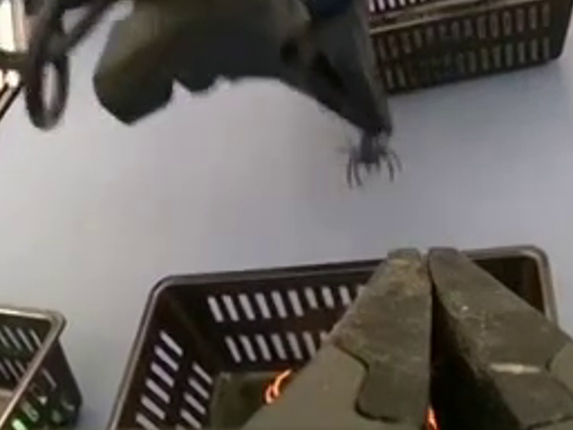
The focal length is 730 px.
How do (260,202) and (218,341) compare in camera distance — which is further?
(260,202)

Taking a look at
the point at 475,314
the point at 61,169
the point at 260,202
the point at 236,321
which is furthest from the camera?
the point at 61,169

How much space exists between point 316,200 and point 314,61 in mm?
96

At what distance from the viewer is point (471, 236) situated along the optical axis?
13.29 inches

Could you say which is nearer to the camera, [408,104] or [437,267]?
[437,267]

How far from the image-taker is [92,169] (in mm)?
461

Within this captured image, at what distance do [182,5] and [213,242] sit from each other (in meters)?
0.163

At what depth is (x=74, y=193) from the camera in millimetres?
450

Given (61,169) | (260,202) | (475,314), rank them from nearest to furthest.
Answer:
(475,314)
(260,202)
(61,169)

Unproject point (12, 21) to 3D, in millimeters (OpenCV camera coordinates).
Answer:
(-209, -149, 567)

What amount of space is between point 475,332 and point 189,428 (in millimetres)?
238

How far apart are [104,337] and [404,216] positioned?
15.7cm

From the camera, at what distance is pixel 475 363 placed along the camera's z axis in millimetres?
74

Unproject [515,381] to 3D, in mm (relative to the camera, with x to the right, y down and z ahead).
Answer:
(21, 15, 66)

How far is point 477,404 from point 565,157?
30.7 cm

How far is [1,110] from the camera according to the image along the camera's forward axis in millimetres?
543

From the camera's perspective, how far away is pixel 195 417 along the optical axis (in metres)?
0.300

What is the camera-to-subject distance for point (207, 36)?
0.843ft

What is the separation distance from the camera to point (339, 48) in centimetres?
30.1

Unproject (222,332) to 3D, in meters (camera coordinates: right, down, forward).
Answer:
(-0.026, 0.048, 0.308)

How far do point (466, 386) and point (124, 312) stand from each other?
1.021 feet

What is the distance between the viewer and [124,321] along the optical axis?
367 mm

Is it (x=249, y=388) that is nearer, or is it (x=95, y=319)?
(x=249, y=388)
